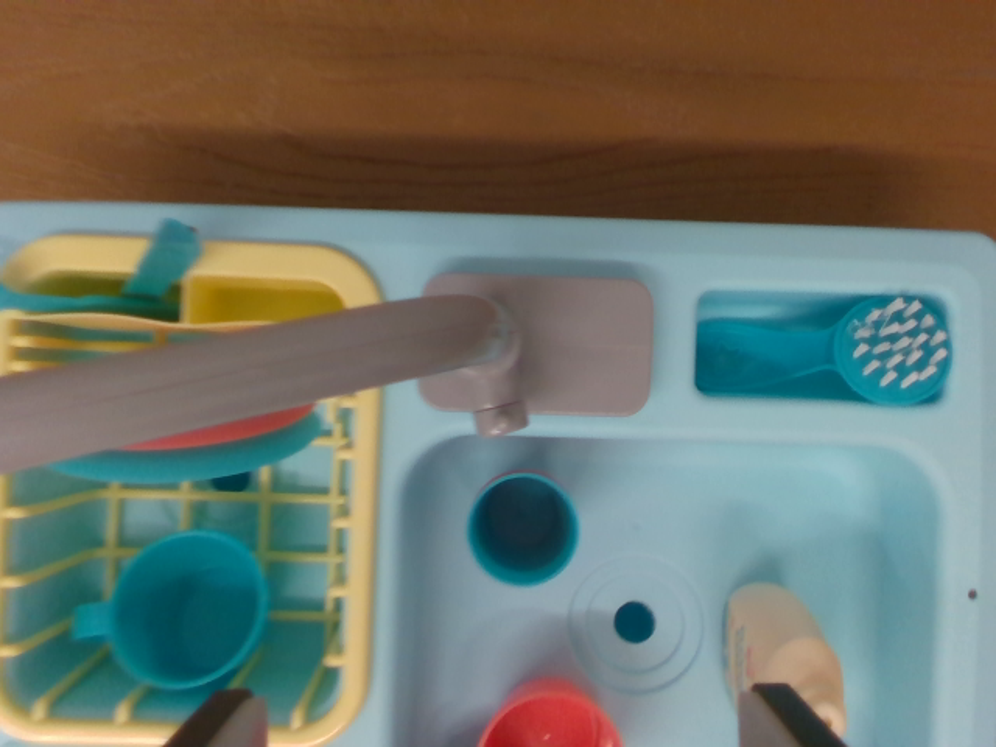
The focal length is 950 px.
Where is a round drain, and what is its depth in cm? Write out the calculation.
Location: (634, 621)
Edge pixels: (570, 624), (704, 624)
Apparent size = 704 - 570 = 134 px
Physical size ≈ 5.8 cm
Distance from the camera = focal length · physical size / apparent size = 950 · 5.8 / 134 = 41.1 cm
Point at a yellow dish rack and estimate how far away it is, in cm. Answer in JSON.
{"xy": [352, 512], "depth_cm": 34.4}
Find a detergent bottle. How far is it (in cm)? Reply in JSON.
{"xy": [782, 646], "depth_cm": 34.1}
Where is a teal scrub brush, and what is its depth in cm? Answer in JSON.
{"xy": [890, 354], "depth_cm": 34.4}
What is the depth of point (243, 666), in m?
0.380
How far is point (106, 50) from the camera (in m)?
0.457
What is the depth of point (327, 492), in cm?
41.2
